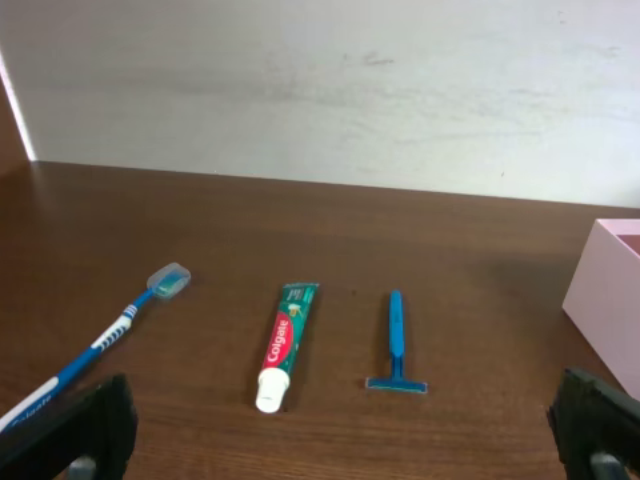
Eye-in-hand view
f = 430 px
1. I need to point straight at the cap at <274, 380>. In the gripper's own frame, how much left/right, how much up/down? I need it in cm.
4.9 centimeters to the left; 13.7 centimeters down
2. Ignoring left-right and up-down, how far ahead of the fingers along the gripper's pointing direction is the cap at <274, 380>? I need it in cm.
roughly 14.5 centimeters
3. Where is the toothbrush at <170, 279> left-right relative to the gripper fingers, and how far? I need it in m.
0.161 meters to the left
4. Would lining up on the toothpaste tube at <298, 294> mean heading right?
nope
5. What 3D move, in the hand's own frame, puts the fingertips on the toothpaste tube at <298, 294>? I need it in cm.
4.3 centimeters to the left; 13.5 centimeters down; 24.8 centimeters forward
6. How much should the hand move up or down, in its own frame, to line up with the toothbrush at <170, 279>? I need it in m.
0.131 meters down
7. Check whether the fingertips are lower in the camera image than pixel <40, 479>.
nope
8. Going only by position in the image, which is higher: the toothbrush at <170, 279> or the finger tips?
the toothbrush at <170, 279>
